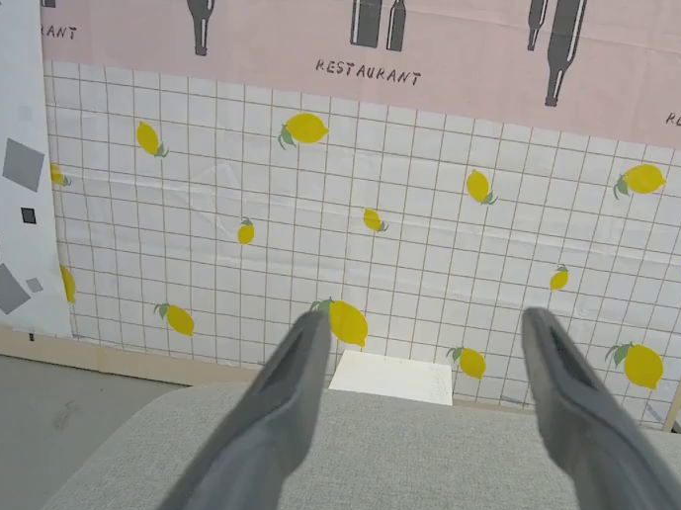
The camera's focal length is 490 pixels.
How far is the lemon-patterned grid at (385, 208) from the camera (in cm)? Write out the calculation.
Actual size ≈ 46.7 cm
Opposite edges: (364, 349), (400, 108)
Size in the image = √((400 − 364)² + (349 − 108)²) = 244 px
Distance from the camera = focal length × actual size ÷ size in the image = 490 × 46.7 ÷ 244 = 93.8 cm
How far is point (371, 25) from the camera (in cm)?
79.1
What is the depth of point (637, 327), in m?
0.941
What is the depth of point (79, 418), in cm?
95.0
